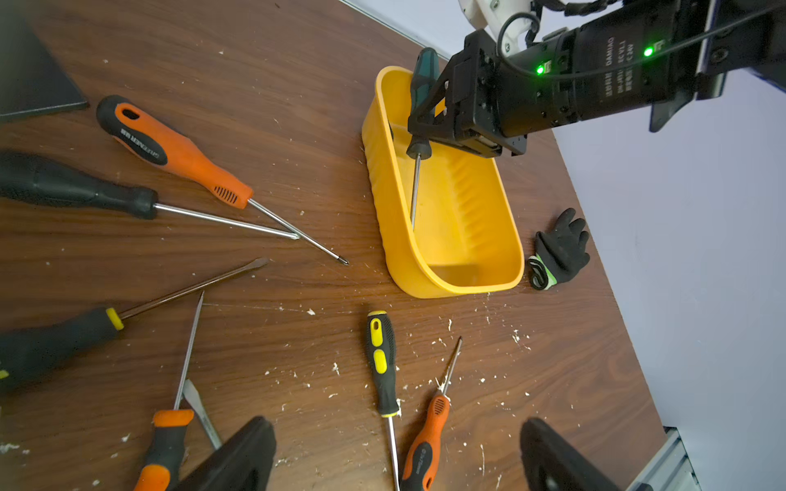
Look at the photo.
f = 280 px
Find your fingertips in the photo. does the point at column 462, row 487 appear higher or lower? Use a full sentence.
In the photo, the point at column 462, row 487 appears lower than the fingertips.
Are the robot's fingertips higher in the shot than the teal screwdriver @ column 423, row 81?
No.
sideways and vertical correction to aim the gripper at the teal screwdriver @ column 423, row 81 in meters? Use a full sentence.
The planar move that aligns the end effector with the teal screwdriver @ column 423, row 81 is 0.033 meters to the right and 0.120 meters up.
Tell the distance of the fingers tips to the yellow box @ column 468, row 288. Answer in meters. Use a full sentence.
The yellow box @ column 468, row 288 is located 0.180 meters from the end effector's fingertips.
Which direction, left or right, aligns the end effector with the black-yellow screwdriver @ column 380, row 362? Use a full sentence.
The black-yellow screwdriver @ column 380, row 362 lies to the gripper's left.
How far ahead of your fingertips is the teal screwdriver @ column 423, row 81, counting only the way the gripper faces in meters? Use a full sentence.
Looking down the gripper's axis, the fingertips are behind the teal screwdriver @ column 423, row 81 by 0.284 meters.
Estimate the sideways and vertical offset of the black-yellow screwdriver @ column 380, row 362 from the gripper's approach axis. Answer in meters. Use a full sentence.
Aligning the claw with the black-yellow screwdriver @ column 380, row 362 in the gripper's own frame takes 0.011 meters to the left and 0.090 meters down.
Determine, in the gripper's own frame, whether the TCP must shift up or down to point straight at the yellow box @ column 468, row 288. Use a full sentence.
In the gripper's own frame, pointing straight at the yellow box @ column 468, row 288 requires the gripper to move down.
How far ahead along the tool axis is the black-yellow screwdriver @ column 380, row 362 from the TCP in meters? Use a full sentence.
The remaining forward travel before the fingers are even with the black-yellow screwdriver @ column 380, row 362 is 0.116 meters.
